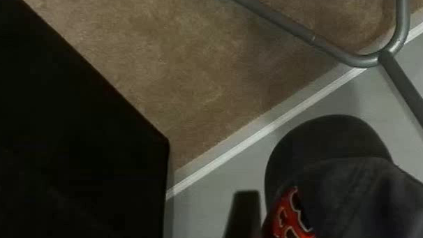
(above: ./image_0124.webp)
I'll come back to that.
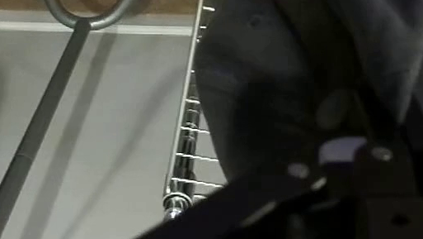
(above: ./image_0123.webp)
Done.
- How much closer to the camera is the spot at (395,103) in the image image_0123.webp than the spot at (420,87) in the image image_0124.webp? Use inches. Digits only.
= 37.0
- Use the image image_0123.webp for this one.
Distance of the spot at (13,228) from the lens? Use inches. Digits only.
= 39.7
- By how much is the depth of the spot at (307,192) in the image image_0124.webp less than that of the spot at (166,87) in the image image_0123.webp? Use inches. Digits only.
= 39.2
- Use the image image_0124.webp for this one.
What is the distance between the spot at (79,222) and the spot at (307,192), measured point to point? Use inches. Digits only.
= 28.8
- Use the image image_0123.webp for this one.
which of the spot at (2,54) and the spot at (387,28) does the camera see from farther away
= spot at (2,54)
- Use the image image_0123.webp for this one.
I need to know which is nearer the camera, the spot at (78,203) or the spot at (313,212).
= spot at (313,212)
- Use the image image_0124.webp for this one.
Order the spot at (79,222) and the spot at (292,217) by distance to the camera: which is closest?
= spot at (292,217)
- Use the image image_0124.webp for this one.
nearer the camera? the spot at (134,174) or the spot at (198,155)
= spot at (134,174)
